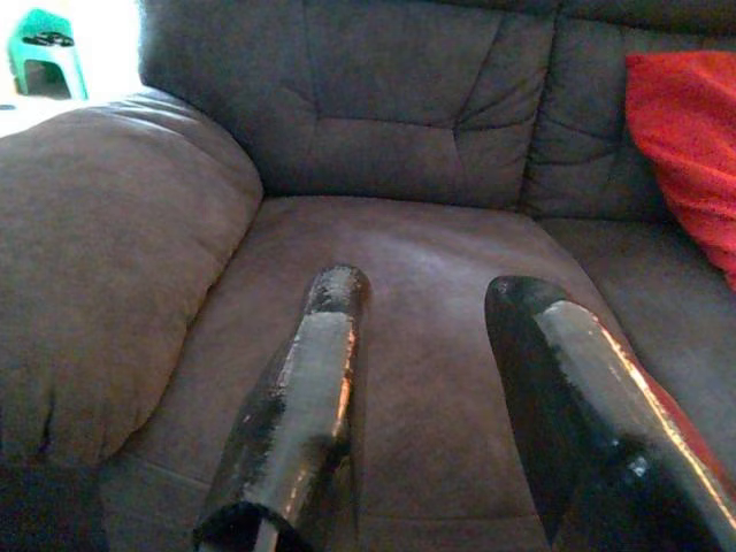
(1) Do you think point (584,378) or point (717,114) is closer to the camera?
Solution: point (584,378)
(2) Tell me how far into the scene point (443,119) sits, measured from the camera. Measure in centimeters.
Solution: 75.1 centimetres
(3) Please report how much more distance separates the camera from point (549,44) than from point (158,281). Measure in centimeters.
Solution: 35.7 centimetres
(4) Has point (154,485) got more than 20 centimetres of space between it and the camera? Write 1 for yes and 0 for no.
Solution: 1
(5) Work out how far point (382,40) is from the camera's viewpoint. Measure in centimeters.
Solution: 69.8 centimetres
